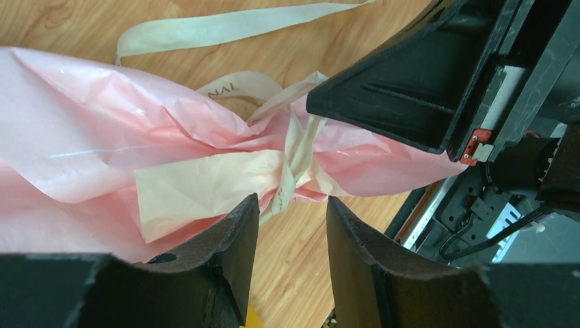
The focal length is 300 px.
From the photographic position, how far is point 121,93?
0.192 meters

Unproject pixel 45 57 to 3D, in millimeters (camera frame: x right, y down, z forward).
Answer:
(-152, -66, 177)

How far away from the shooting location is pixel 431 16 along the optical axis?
0.438 feet

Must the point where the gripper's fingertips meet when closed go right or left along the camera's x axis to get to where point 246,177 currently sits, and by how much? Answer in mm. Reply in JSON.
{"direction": "left", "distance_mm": 32}

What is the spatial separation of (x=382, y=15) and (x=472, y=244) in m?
0.279

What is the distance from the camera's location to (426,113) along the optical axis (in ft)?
0.514

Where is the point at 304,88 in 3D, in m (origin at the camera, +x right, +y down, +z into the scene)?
(0.007, -0.058, 0.218)

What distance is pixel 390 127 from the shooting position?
167mm

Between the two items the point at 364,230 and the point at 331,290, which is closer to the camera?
the point at 364,230

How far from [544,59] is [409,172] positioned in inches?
5.14

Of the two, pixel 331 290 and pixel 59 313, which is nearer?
pixel 59 313

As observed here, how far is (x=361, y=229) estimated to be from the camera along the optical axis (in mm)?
99

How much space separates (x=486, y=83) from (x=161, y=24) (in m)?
0.249

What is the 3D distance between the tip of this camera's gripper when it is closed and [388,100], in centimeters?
7.5

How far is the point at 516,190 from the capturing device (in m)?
0.313

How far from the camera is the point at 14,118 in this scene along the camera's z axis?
165mm

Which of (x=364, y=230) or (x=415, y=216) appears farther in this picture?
(x=415, y=216)

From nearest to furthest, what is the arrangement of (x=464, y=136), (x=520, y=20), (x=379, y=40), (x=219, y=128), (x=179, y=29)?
(x=520, y=20) < (x=464, y=136) < (x=219, y=128) < (x=179, y=29) < (x=379, y=40)

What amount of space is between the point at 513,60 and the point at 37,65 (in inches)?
9.97

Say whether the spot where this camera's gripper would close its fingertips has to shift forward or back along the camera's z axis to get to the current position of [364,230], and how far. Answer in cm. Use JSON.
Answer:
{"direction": "back", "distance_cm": 5.1}

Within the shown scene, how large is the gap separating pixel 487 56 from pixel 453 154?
0.152 ft

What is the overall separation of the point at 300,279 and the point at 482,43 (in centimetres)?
25.7

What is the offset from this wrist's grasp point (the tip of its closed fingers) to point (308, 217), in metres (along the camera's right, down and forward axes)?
(0.015, 0.034, 0.151)

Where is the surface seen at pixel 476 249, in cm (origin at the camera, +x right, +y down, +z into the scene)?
(21.2, 9.7, 34.3)

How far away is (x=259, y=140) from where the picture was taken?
22.4cm

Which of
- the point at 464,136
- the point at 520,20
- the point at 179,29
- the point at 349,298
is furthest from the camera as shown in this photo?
the point at 179,29

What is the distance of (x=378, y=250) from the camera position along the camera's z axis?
0.082 meters
